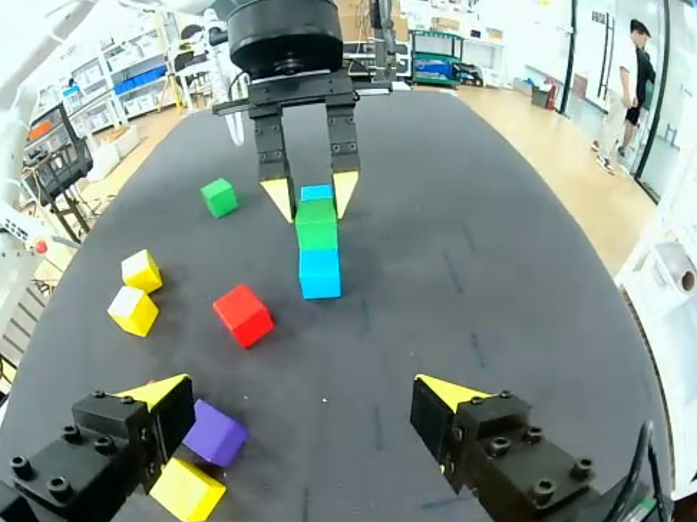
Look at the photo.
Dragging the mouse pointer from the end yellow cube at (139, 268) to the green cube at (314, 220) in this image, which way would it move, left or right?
right

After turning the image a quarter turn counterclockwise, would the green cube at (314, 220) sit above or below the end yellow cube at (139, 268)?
above

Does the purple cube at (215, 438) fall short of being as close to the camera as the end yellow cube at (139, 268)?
no

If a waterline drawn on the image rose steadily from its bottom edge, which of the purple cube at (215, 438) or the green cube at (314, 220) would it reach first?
the purple cube

